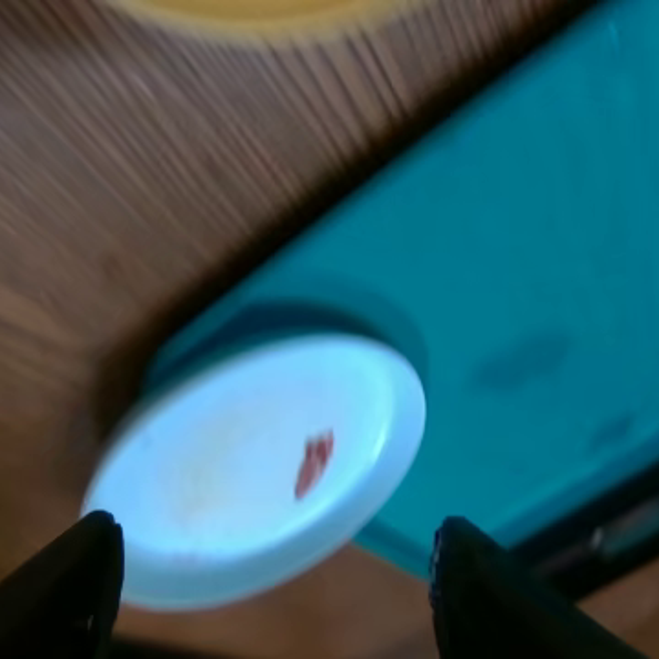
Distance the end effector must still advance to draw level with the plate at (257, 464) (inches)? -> 7.2in
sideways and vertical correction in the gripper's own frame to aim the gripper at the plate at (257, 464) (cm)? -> left by 1.1cm, down by 13.2cm
